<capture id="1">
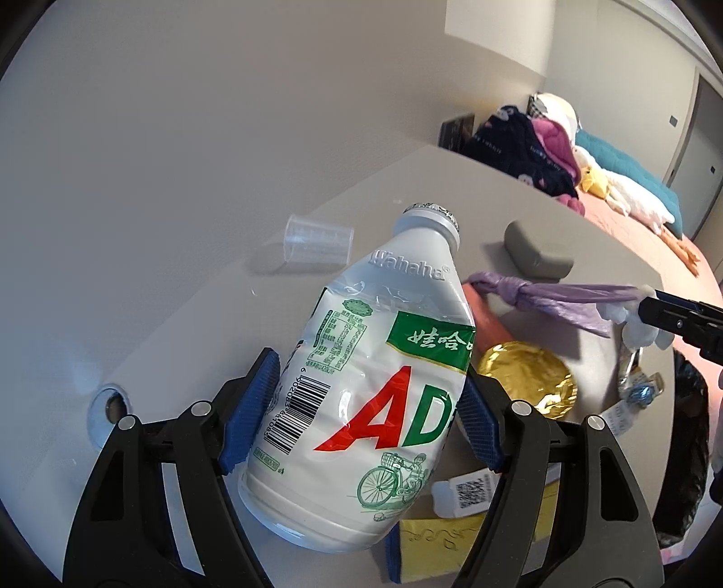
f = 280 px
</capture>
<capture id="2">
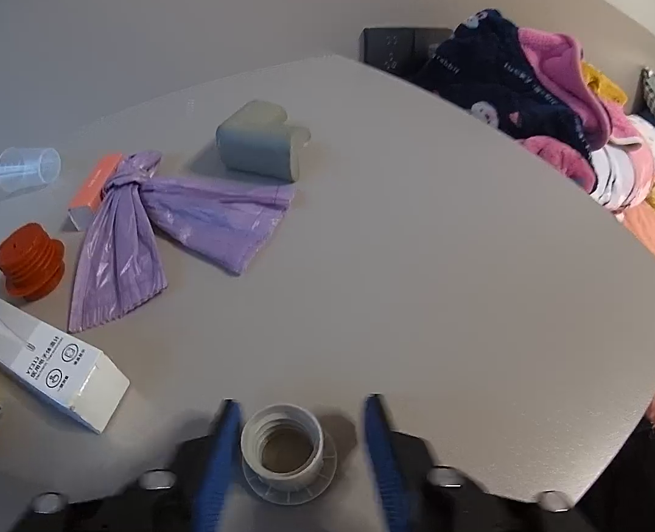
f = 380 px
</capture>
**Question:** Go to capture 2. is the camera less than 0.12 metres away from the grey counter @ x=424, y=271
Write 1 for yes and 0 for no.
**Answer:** 0

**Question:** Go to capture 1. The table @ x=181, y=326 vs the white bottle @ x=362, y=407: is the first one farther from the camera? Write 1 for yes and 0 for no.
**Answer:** 1

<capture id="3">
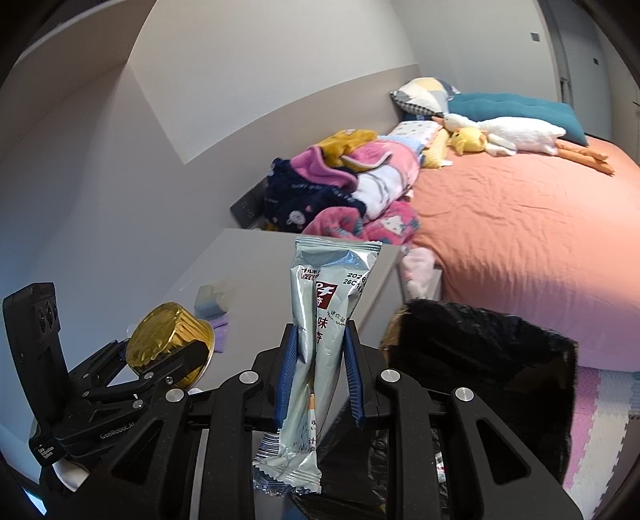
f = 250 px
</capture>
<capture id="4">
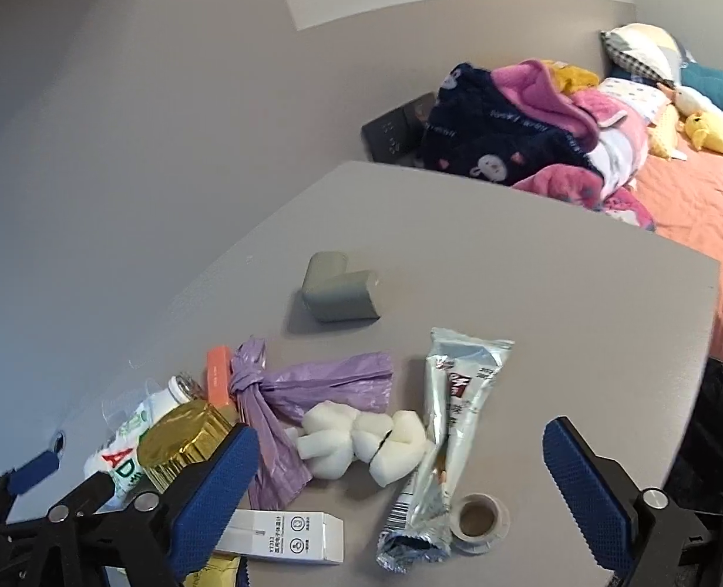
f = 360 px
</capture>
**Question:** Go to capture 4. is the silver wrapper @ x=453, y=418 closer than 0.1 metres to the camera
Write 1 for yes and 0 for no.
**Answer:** 0

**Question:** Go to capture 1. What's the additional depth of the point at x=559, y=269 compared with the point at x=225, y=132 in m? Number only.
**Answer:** 0.071

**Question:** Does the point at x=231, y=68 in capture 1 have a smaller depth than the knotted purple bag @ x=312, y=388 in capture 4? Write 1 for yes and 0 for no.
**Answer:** 1

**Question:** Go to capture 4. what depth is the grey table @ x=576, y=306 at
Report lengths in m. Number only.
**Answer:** 0.218

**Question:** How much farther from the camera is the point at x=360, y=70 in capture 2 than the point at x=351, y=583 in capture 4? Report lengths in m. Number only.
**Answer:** 0.258

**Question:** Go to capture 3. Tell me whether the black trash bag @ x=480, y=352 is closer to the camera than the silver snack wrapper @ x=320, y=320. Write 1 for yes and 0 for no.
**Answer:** 0

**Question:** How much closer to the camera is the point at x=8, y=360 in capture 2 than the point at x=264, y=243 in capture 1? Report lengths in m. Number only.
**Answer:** 0.156

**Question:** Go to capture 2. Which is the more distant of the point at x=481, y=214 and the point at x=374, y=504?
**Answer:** point at x=481, y=214

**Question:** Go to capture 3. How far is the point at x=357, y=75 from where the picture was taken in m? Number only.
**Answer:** 0.982

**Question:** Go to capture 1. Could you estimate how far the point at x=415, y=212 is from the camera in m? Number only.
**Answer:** 0.113

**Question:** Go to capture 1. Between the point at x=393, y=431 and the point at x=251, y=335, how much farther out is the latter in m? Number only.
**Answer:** 0.126

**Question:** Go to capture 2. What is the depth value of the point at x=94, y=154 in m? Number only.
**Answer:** 0.285

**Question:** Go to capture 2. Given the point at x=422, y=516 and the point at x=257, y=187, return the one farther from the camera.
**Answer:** point at x=257, y=187

